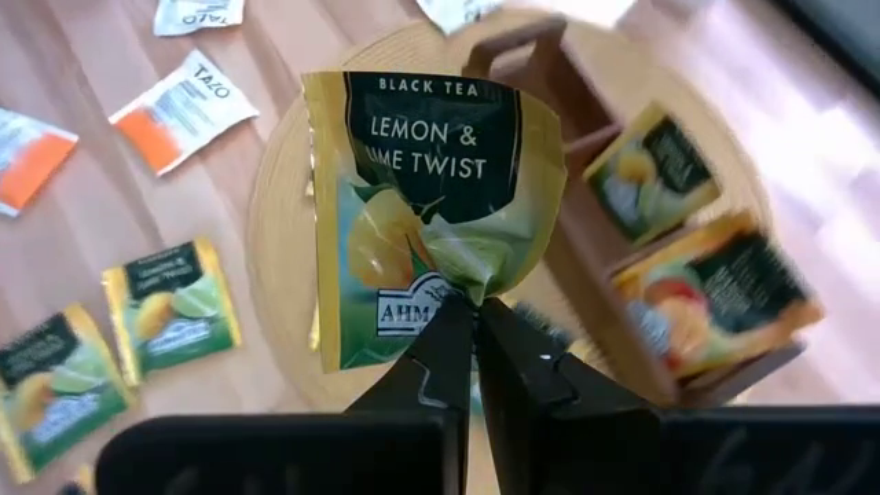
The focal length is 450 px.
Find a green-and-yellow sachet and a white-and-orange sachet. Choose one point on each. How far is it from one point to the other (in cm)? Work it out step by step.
Green-and-yellow sachet: pixel (428, 206), depth ≈ 10.2 cm
White-and-orange sachet: pixel (182, 110), depth ≈ 31.6 cm
Difference across the image ≈ 19.9 cm
Depth difference = 31.6 - 10.2 = 21.4 cm
Distance = sqrt(difference across the image^2 + depth difference^2) = sqrt(19.9^2 + 21.4^2) = 29.2 cm
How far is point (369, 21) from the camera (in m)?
0.360
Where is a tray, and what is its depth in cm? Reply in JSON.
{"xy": [594, 286], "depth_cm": 25.6}
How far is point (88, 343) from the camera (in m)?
0.260
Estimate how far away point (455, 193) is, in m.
0.099
